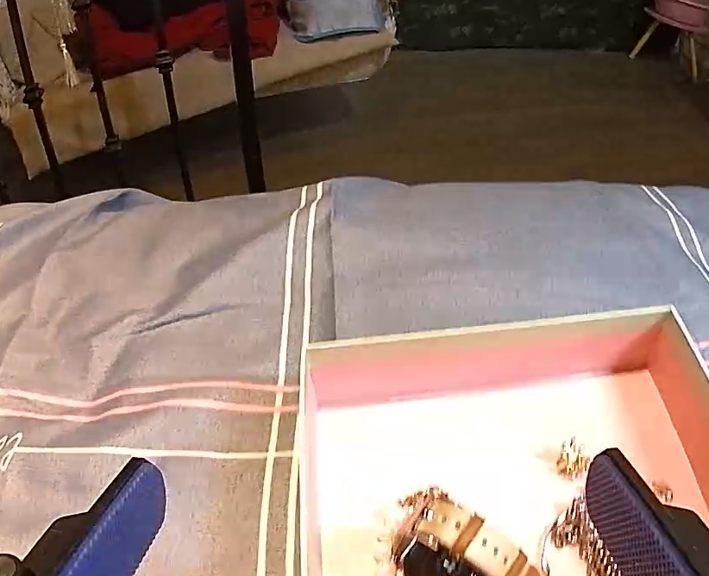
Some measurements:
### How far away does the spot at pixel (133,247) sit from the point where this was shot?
15.5 inches from the camera.

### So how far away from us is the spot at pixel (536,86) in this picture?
It's about 76.9 inches away.

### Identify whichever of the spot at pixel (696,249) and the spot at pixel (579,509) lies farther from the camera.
Probably the spot at pixel (696,249).

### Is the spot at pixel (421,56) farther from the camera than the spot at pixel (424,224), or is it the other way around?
The more distant is the spot at pixel (421,56).

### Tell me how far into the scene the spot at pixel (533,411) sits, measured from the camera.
I'd say 10.5 inches.

